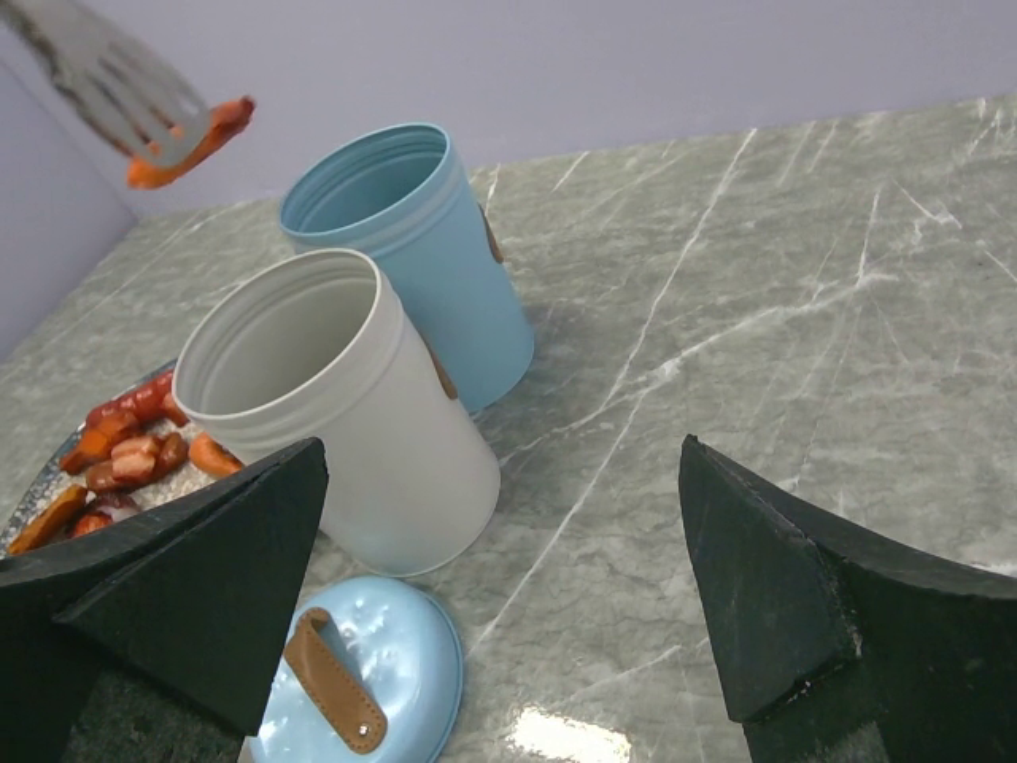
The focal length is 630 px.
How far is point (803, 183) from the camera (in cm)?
46.7
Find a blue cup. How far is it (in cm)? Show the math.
Pixel: (461, 301)
Edges: (332, 154), (533, 342)
Size in pixels = √((533 - 332)² + (342 - 154)²) = 275 px
Real size ≈ 17.6 cm
Depth = focal length · real size / size in pixels = 630 · 17.6 / 275 = 40.3 cm
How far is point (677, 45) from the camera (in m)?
0.502
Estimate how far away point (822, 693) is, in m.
0.077
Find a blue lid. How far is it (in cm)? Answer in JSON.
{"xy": [390, 631], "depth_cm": 30.5}
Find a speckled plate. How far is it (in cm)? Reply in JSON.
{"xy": [29, 504], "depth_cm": 47.7}
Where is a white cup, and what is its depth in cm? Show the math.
Pixel: (312, 350)
Edges: (231, 295), (489, 519)
Size in pixels = √((489 - 231)² + (519 - 295)²) = 342 px
Real size ≈ 18.2 cm
Depth = focal length · real size / size in pixels = 630 · 18.2 / 342 = 33.5 cm
